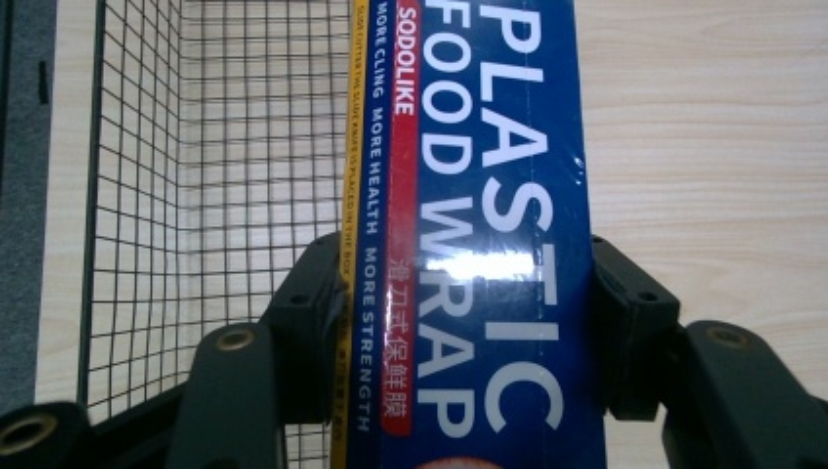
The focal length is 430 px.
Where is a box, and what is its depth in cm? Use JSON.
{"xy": [467, 393], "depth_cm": 7.7}
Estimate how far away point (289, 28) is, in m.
0.265
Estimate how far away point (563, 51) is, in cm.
9.8
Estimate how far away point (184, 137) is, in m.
0.251
